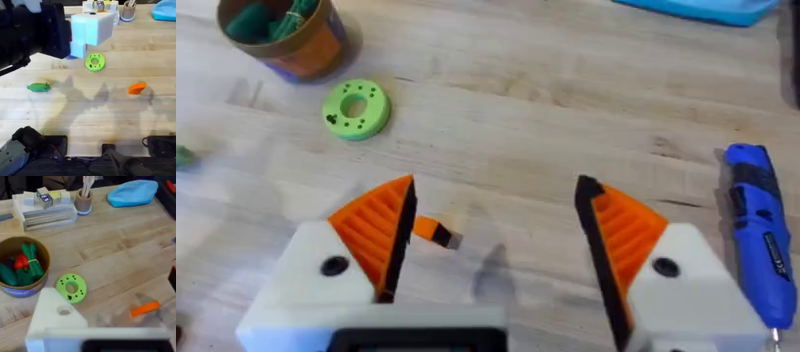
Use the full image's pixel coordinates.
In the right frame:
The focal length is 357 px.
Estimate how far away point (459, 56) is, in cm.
52.6
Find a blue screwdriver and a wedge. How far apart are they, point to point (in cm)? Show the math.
Blue screwdriver: at (759, 235), depth ≈ 38.3 cm
Wedge: at (431, 232), depth ≈ 36.5 cm
Gap across the image ≈ 34.9 cm
Depth gap = 38.3 - 36.5 = 1.8 cm
Straight-line distance = √(gap across the image² + depth gap²) = √(34.9² + 1.8²) = 34.9 cm
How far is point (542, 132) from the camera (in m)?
0.479
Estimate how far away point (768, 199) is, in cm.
39.6
